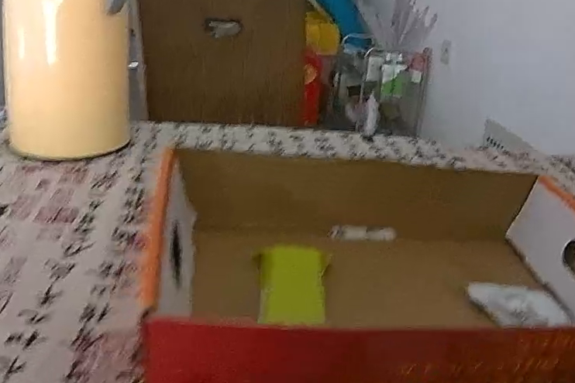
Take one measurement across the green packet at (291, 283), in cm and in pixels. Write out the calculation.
Physical size ≈ 4.2 cm
Opposite edges: (259, 283), (325, 285)
Size in the image = √((325 - 259)² + (285 - 283)²) = 66 px
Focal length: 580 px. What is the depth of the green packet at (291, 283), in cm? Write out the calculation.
Distance = focal length · physical size / size in the image = 580 · 4.2 / 66 = 36.9 cm
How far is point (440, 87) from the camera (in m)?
1.89
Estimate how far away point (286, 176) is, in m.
0.45
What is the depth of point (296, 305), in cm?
34.2
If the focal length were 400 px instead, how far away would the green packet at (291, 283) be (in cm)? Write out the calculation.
Distance = focal length · physical size / size in the image = 400 · 4.2 / 66 = 25.5 cm
